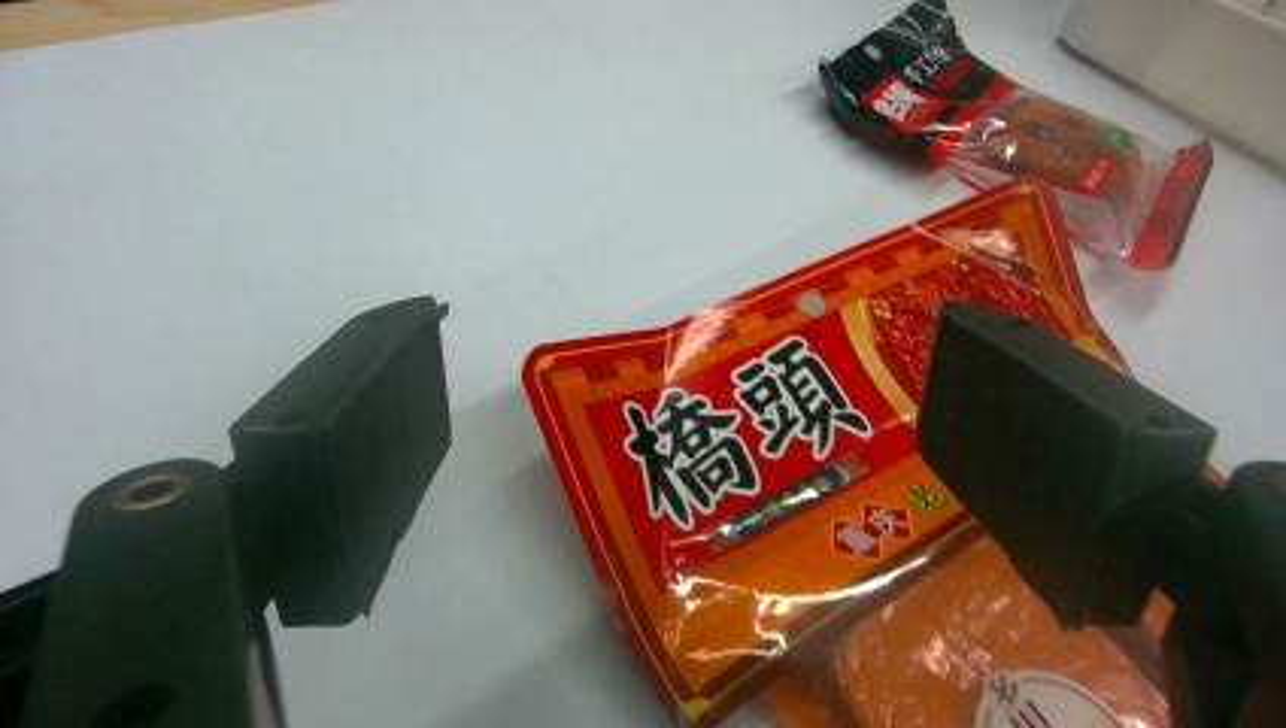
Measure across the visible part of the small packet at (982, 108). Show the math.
Physical span: about 15.1 cm
Endpoints: (856, 46), (1191, 211)
Span in the image = sqrt((1191 - 856)^2 + (211 - 46)^2) = 373 px
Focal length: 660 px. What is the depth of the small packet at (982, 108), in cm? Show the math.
Depth = focal length * physical span / span in the image = 660 * 15.1 / 373 = 26.7 cm
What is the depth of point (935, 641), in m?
0.14
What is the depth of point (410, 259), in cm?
20.2
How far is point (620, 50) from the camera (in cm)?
29.6
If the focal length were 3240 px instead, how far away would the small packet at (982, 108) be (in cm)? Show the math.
Depth = focal length * physical span / span in the image = 3240 * 15.1 / 373 = 131.2 cm
